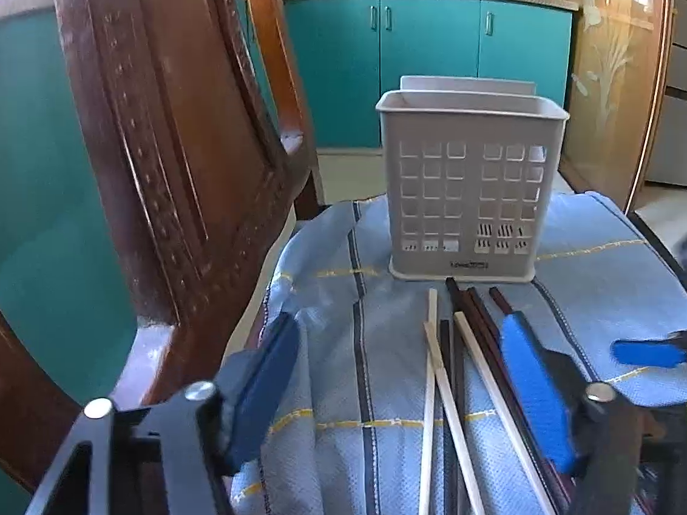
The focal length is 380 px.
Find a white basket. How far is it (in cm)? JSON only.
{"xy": [470, 161], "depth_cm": 28.9}
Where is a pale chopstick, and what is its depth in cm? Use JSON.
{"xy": [460, 445], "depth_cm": 19.4}
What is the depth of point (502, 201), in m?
0.307
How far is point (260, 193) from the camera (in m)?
0.288
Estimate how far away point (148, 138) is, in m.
0.156
